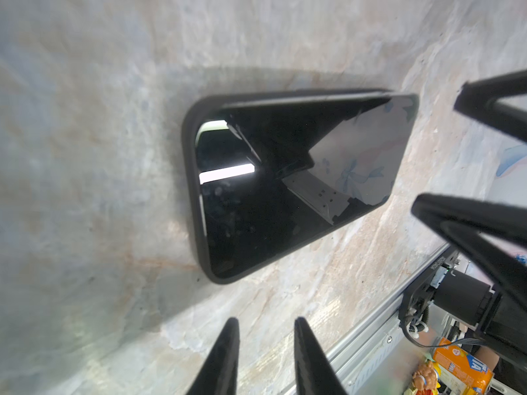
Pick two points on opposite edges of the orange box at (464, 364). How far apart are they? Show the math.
Physical size: about 6.4 cm
Edges: (456, 377), (471, 355)
Size in the image = sqrt((471 - 456)^2 + (377 - 355)^2) = 27 px
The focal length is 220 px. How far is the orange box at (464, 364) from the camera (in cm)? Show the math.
Depth = focal length * physical size / size in the image = 220 * 6.4 / 27 = 52.1 cm
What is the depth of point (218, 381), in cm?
6.2
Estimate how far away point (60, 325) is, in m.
0.075
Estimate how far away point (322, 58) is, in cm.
10.6
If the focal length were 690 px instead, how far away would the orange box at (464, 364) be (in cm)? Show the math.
Depth = focal length * physical size / size in the image = 690 * 6.4 / 27 = 163.6 cm
